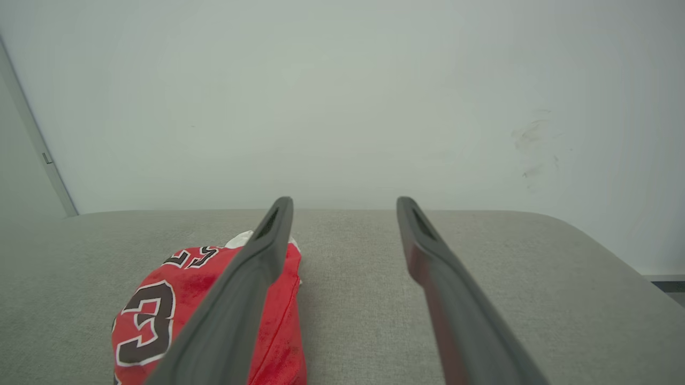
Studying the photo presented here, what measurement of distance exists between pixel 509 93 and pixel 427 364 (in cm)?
58.8

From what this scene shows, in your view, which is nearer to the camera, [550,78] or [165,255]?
[165,255]

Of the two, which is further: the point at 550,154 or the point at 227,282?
the point at 550,154

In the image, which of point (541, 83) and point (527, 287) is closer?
point (527, 287)

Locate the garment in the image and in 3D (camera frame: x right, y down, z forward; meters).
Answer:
[177, 299], at (-0.145, 0.098, 0.227)

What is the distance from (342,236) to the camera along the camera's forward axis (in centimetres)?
41.7

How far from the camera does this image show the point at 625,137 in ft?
1.870

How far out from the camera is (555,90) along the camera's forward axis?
55.7 centimetres

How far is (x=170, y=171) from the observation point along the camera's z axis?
75.7 cm

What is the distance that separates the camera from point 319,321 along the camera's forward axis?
0.269 meters

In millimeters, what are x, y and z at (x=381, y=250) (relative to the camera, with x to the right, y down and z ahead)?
(58, 89, 375)

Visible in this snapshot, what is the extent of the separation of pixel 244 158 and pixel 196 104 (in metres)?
0.181

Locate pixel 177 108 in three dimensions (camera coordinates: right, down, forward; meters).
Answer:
(-0.434, -0.215, 0.685)

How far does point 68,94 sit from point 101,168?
0.731 ft

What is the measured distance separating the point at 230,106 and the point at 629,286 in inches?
31.65

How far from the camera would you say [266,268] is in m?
0.083

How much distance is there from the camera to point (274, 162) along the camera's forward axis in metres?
0.703

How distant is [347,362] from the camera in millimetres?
231
